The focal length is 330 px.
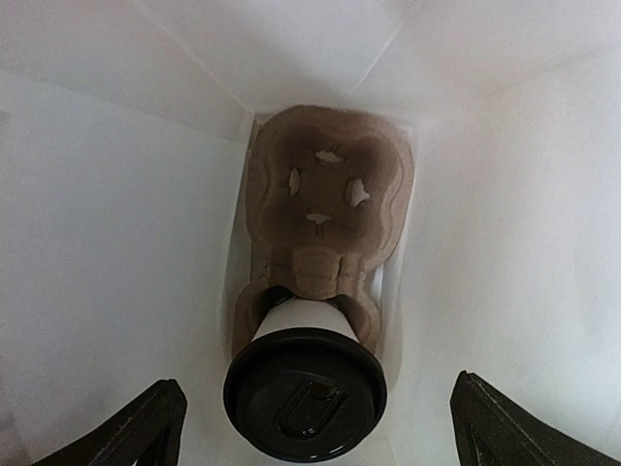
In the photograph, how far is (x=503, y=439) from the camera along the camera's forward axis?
6.4 cm

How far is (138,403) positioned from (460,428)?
10.1 centimetres

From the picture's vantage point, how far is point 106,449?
0.180ft

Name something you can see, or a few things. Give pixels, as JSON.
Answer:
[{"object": "brown pulp carrier", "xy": [330, 185]}, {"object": "takeout coffee", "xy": [306, 389]}]

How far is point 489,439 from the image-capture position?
7.2cm

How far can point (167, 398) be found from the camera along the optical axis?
0.089m

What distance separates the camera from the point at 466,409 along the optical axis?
8.7 cm

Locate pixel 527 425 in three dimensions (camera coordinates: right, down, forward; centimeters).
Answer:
(5.2, 4.7, 5.8)

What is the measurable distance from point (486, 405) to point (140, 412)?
9.6 centimetres

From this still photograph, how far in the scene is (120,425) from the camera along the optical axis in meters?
0.064

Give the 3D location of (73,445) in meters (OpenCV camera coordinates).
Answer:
(-0.055, 0.050, 0.051)

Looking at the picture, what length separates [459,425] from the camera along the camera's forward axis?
0.296ft

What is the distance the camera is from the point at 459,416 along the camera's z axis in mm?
91
